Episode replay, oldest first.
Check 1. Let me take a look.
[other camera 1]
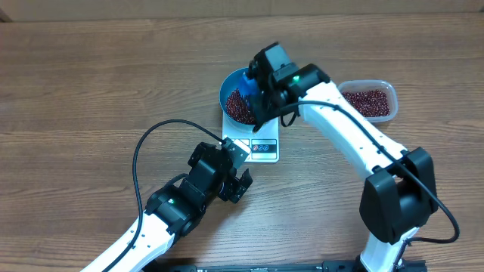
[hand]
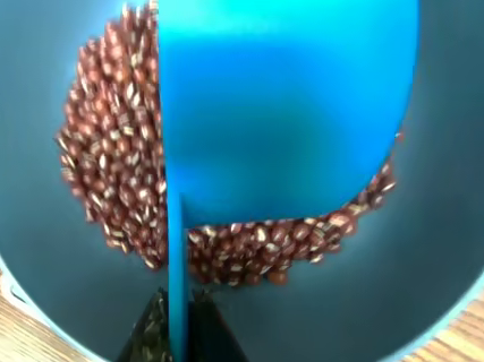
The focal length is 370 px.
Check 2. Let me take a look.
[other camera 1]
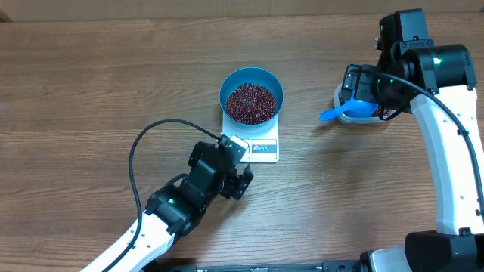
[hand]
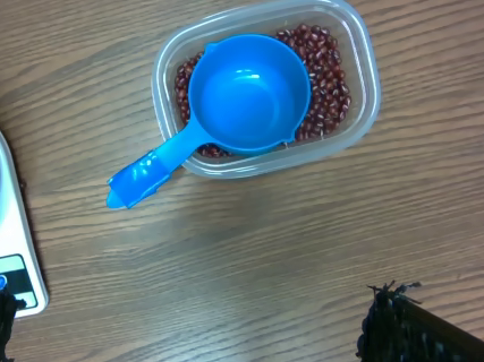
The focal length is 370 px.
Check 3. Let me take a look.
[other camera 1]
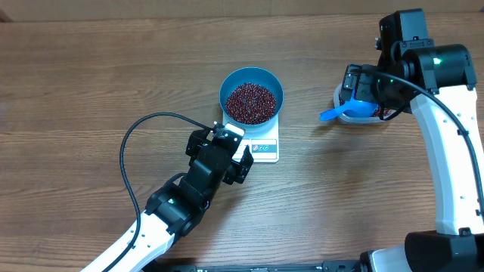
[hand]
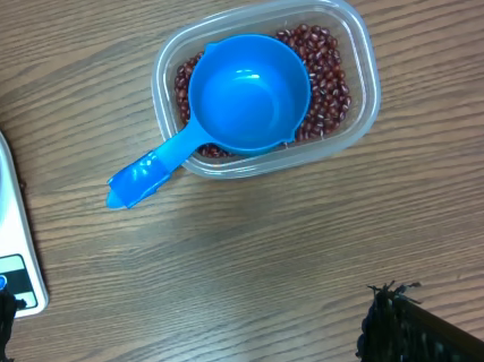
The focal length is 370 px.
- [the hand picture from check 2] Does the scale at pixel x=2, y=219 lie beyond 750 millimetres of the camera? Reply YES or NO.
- NO
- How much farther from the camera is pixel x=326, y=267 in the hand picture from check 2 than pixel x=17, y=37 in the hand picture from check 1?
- 242 millimetres
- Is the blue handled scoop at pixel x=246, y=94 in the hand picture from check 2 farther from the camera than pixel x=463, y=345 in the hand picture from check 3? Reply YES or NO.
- YES
